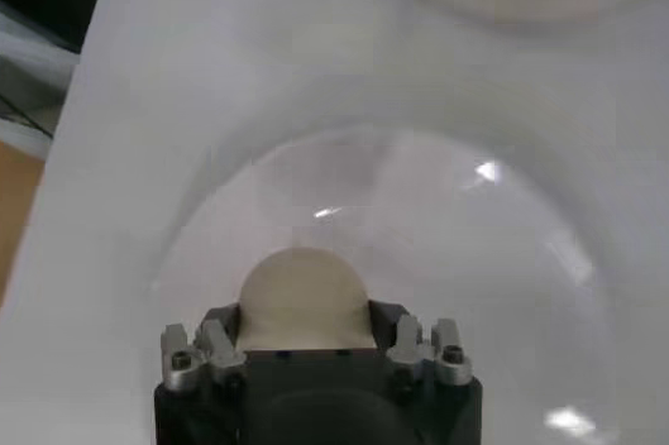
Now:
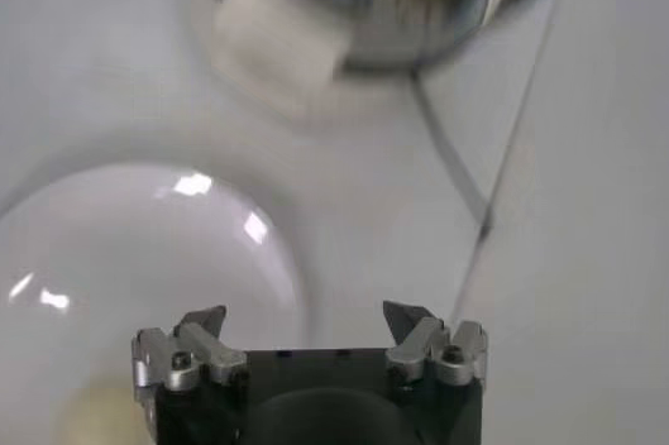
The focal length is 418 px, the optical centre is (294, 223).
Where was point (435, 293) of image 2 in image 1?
out of view
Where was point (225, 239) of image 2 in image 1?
[466, 218]
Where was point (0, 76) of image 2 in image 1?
[150, 55]
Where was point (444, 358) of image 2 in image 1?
on the gripper
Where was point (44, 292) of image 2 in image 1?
hidden
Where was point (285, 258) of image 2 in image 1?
[562, 234]
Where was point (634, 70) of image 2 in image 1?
out of view
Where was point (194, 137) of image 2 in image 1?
[394, 83]
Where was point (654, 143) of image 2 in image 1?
out of view
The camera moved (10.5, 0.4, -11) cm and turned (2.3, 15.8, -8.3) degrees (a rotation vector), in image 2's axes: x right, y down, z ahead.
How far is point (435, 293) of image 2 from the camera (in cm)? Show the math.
In image 1: out of view, so can't triangulate
Depth by eye ≈ 50.5 cm
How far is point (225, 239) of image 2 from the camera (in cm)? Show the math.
In image 1: (466, 218)
Lens distortion: small
Corrected for the turn = (466, 218) rotated by (-2.3, -15.8, 8.3) degrees = (340, 250)
Disparity in x = 340 − 225 = 115 px
Pixels from centre = 340 − 294 = 46 px
Depth = (focal length × move right − pixels from centre × move ahead) / disparity = (418 × 10.5 − 46 × (-11)) / 115 = (4389 − (-506)) / 115 = 4895 / 115 = 42.6 cm
